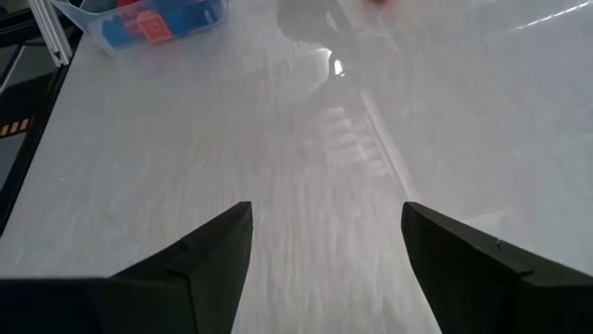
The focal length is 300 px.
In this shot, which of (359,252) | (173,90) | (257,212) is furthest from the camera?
(173,90)

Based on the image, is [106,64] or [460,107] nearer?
[460,107]

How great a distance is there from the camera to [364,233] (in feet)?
0.71

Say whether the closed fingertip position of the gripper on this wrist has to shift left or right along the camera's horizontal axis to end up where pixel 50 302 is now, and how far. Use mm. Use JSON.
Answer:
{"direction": "left", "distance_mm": 41}

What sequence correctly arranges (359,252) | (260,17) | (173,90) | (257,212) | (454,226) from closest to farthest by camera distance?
1. (454,226)
2. (359,252)
3. (257,212)
4. (173,90)
5. (260,17)

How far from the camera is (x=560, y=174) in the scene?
0.692 ft

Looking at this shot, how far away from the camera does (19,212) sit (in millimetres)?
297

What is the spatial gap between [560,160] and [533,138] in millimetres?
23

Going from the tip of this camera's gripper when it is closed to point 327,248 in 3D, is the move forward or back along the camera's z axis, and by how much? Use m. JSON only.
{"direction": "forward", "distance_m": 0.108}

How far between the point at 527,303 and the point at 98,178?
13.44 inches

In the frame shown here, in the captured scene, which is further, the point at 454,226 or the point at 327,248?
the point at 327,248

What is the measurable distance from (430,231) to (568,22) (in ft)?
1.09

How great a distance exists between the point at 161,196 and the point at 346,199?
16.4cm

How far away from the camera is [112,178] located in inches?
11.64

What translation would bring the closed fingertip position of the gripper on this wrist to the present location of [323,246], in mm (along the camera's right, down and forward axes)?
(11, 39, 109)

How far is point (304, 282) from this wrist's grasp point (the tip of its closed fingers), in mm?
116

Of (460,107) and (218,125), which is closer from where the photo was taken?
(460,107)

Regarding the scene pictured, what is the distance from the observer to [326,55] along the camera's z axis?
32.8cm

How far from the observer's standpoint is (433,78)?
0.28 metres

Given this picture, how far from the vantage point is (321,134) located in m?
0.27

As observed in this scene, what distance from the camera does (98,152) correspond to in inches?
12.58

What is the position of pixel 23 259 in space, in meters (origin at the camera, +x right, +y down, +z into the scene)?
(-0.240, 0.083, 0.265)

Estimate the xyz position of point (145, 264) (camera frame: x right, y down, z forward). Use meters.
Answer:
(-0.032, 0.021, 0.064)

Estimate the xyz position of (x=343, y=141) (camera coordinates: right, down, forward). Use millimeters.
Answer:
(43, -21, 264)

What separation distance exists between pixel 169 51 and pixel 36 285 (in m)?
0.42

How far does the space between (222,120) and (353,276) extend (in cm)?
19.5

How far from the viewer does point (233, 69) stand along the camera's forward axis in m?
0.35
